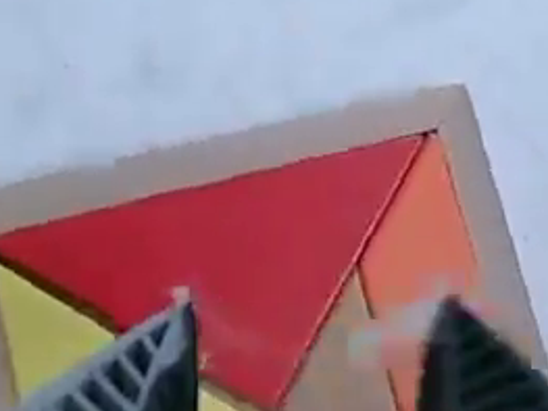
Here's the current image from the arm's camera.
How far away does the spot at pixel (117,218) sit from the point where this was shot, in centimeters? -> 18 cm
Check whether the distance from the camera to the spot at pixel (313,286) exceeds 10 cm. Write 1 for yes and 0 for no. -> 1
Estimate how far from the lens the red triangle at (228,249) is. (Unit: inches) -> 7 in
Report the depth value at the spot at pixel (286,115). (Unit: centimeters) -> 20 cm
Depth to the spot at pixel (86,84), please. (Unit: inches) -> 8 in
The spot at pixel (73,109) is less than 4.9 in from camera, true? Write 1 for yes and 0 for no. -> 0
